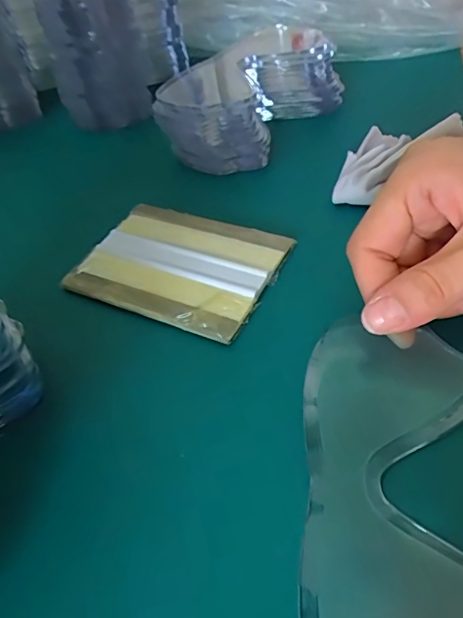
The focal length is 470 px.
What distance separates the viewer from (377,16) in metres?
0.40

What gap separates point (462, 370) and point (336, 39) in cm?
33.0

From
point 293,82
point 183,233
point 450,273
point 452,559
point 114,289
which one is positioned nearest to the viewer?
point 452,559

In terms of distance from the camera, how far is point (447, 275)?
0.565 feet

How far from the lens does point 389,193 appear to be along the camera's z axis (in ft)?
0.61

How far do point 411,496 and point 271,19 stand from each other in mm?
438

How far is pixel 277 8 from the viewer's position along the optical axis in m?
0.44

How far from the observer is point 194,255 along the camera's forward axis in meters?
0.25

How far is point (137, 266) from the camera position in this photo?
0.820 feet

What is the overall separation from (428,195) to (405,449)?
0.311ft

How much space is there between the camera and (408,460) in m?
0.17

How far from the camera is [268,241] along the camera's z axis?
251 mm

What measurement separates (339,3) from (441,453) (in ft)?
1.38

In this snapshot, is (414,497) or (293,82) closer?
(414,497)

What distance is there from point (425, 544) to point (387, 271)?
100 mm

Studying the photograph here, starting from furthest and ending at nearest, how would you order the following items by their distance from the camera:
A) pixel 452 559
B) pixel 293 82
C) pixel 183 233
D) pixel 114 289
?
1. pixel 293 82
2. pixel 183 233
3. pixel 114 289
4. pixel 452 559

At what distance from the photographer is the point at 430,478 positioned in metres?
0.16

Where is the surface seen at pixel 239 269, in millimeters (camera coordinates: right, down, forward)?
(4, -20, 237)

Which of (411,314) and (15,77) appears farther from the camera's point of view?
(15,77)

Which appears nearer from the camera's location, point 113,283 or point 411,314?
point 411,314

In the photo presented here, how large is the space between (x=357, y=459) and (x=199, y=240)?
142mm

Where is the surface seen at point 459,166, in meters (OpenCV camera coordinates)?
(0.084, -0.053, 0.175)

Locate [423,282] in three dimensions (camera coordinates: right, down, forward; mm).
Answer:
(71, -10, 176)
